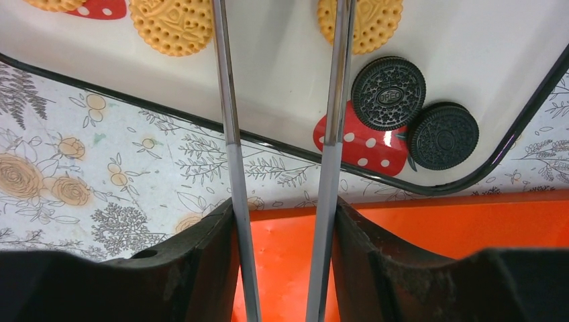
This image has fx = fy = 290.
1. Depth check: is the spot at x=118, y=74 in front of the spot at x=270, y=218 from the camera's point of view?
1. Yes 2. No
1
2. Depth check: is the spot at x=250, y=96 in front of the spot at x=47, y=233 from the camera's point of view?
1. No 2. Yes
2
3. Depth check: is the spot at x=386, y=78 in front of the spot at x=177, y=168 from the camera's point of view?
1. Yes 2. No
1
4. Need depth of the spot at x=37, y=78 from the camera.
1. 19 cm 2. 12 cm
1
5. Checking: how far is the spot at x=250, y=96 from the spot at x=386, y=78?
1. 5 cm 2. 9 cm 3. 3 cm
2
